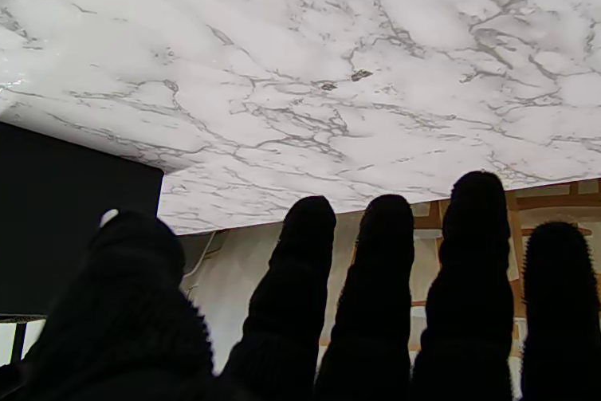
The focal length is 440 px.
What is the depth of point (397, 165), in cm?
40.7
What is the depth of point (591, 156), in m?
0.372
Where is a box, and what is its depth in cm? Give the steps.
Pixel: (32, 219)
Opposite edges: (14, 318), (66, 142)
Size in pixels = sqrt((66 - 14)^2 + (318 - 142)^2) = 184 px
Real size: about 14.7 cm
Depth = focal length * real size / size in pixels = 440 * 14.7 / 184 = 35.2 cm
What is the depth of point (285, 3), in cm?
20.2
